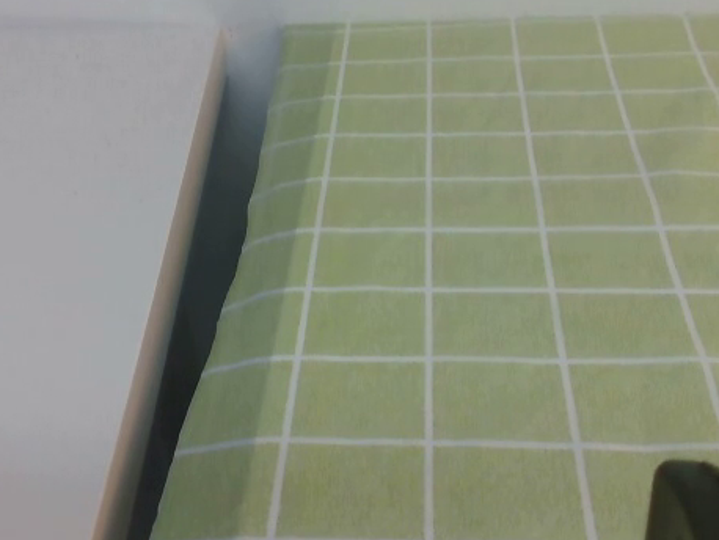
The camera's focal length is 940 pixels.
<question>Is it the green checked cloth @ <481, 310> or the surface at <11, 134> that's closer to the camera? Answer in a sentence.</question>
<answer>Between the green checked cloth @ <481, 310> and the surface at <11, 134>, the lens is nearest to the green checked cloth @ <481, 310>.</answer>
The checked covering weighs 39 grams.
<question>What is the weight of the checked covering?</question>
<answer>39 grams</answer>
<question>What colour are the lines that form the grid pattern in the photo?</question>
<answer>White</answer>
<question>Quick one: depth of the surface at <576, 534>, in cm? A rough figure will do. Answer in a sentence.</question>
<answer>The surface at <576, 534> lies at roughly 29 centimetres from the camera.</answer>
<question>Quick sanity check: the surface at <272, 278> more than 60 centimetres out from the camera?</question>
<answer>Nope</answer>
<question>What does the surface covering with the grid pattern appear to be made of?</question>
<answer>Fabric</answer>
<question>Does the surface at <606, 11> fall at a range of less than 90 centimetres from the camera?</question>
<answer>Yep</answer>
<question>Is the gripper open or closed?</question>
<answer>This cannot be determined, because only a small dark part that may belong to the gripper is visible at the edge of the photo.</answer>
